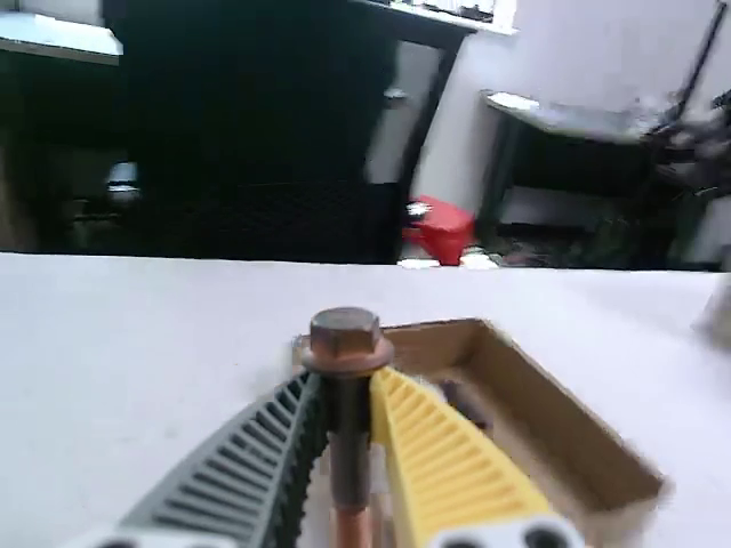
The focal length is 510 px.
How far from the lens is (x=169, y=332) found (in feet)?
1.244

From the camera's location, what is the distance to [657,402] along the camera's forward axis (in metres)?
0.375

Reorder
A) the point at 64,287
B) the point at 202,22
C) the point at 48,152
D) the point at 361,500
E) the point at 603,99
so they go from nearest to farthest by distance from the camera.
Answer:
1. the point at 361,500
2. the point at 64,287
3. the point at 202,22
4. the point at 48,152
5. the point at 603,99

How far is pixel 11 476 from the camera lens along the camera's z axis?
0.261 m

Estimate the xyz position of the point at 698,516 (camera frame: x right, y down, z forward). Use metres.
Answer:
(0.187, 0.136, 0.290)

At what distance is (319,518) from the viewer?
0.261 m

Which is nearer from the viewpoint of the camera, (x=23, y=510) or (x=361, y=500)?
(x=361, y=500)

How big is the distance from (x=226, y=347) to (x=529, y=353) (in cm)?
23.2

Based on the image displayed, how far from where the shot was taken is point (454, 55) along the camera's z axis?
735mm

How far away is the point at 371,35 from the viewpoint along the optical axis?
678 millimetres

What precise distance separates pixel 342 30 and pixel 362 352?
2.089 feet

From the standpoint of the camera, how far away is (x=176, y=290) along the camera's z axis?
42.9 centimetres

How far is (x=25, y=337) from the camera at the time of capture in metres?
0.356

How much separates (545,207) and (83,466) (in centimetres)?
197.9

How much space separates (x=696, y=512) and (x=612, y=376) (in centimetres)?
11.9

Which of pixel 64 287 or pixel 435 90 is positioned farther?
pixel 435 90

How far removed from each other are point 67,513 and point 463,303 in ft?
1.076

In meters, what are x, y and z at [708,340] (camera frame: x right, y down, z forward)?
(0.303, 0.058, 0.458)

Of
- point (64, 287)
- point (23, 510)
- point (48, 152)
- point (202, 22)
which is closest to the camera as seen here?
point (23, 510)

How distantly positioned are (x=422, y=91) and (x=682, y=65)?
5.141ft

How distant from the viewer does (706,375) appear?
41.1 cm

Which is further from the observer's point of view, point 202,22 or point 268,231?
point 268,231

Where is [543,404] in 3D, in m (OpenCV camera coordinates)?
(0.116, 0.085, 0.340)
